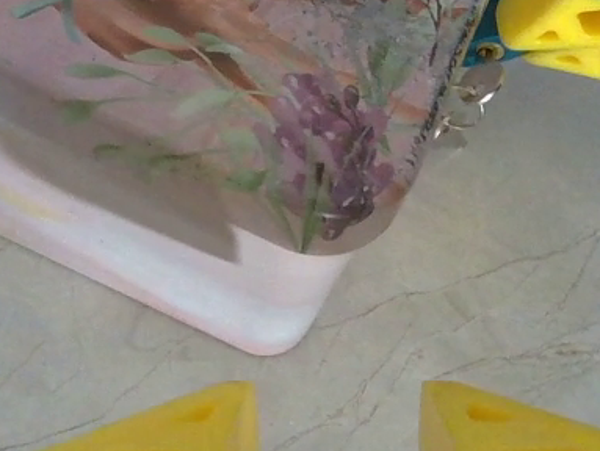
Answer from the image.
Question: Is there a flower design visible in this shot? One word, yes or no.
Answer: Yes

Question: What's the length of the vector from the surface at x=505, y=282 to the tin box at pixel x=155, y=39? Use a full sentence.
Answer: The tin box at pixel x=155, y=39 lies at a distance from the surface at x=505, y=282 of about 0.127 metres.

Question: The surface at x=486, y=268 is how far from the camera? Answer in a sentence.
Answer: The distance from the camera to the surface at x=486, y=268 comes out to 0.183 metres.

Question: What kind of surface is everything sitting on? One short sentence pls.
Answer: It's a grey, marble-look surface with thin darker veins.

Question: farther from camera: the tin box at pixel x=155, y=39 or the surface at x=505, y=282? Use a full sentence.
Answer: Between the tin box at pixel x=155, y=39 and the surface at x=505, y=282, the one lying at greater depth is the surface at x=505, y=282.

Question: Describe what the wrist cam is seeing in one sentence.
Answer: A pink box with rounded corners and a purple floral print sits on a veined grey surface, with yellow gripper tips at the bottom edge and another yellow part with some metal hardware at the top right.

